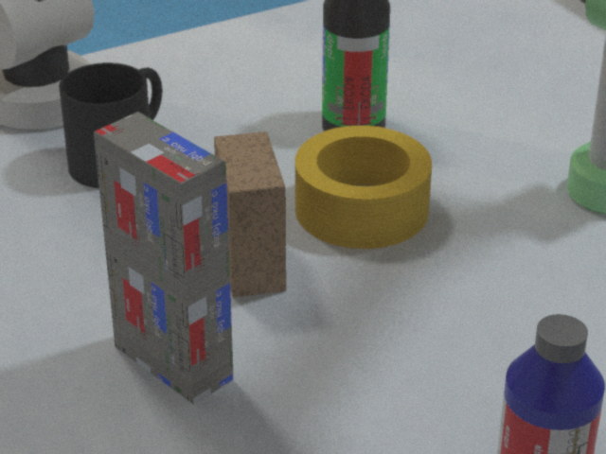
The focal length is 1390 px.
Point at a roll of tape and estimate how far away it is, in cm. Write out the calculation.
Pixel: (362, 206)
Endpoints: (294, 187), (430, 187)
Size in the image = 430 − 294 = 136 px
Actual size ≈ 10.8 cm
Distance from the camera = focal length × actual size / size in the image = 1390 × 10.8 / 136 = 110.4 cm
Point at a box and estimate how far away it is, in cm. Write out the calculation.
Pixel: (254, 214)
Endpoints: (245, 133), (264, 293)
Size in the image = √((264 − 245)² + (293 − 133)²) = 161 px
Actual size ≈ 12.3 cm
Distance from the camera = focal length × actual size / size in the image = 1390 × 12.3 / 161 = 106.2 cm
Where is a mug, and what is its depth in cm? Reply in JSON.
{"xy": [98, 115], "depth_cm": 113.6}
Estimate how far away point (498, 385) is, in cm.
97.3
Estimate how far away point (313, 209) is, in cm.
110.5
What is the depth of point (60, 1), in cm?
121.5
